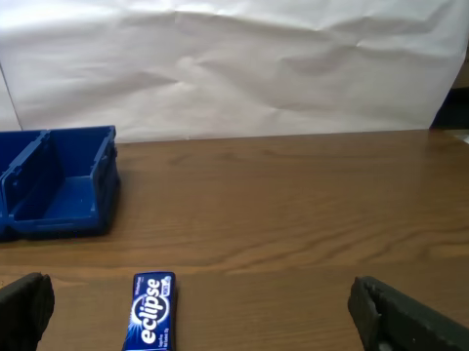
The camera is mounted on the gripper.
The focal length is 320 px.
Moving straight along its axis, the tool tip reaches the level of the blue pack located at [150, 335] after 8.1 centimetres.
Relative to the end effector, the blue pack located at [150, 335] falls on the left.
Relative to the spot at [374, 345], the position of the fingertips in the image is higher.
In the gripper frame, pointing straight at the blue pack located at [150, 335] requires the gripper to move down.
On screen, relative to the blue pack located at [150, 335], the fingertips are higher.
